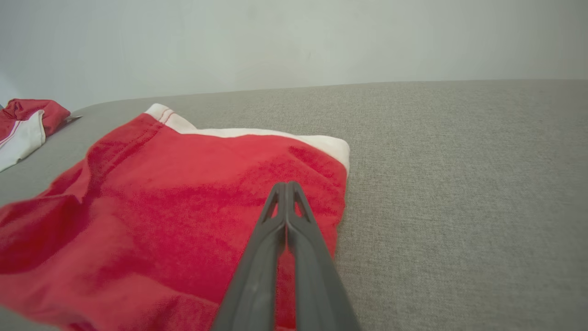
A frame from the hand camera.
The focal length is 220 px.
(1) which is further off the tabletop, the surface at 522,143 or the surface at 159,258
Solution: surface at 159,258
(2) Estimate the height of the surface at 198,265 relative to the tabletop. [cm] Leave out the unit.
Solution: 2.1
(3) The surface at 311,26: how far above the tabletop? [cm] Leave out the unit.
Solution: 3.0
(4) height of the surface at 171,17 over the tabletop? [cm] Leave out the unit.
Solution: 8.4
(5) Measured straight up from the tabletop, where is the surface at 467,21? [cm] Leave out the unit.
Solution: 1.6
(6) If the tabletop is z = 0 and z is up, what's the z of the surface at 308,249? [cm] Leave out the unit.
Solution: 7.2
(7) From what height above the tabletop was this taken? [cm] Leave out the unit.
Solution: 13.9
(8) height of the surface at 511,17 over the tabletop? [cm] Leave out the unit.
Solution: 2.0
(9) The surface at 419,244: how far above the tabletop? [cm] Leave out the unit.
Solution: 0.0
